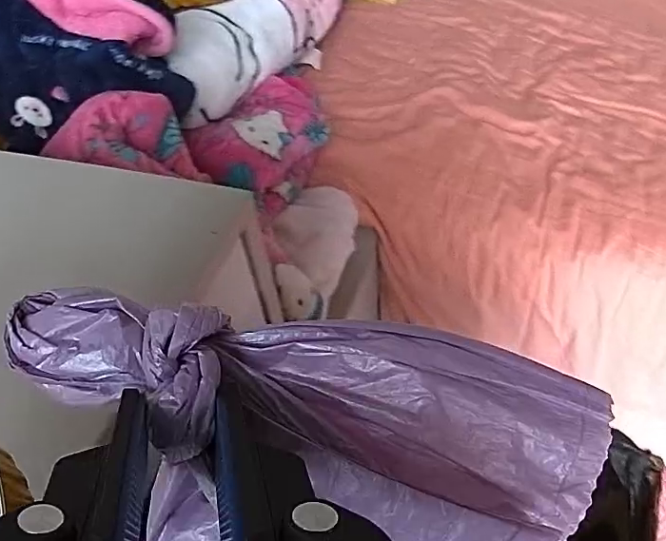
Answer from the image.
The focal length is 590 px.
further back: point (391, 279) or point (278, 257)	Point (391, 279).
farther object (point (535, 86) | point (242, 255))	Point (535, 86).
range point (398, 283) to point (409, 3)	613 millimetres.
